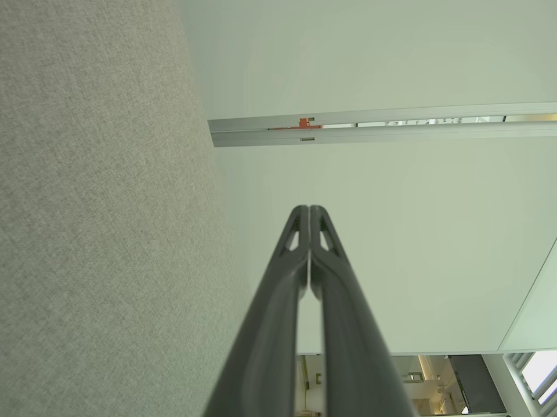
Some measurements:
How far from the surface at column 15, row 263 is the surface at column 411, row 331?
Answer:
121.8 centimeters.
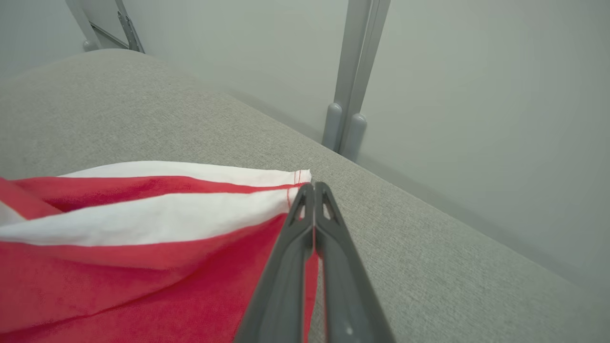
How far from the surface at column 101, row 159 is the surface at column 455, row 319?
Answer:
35.2 centimeters.
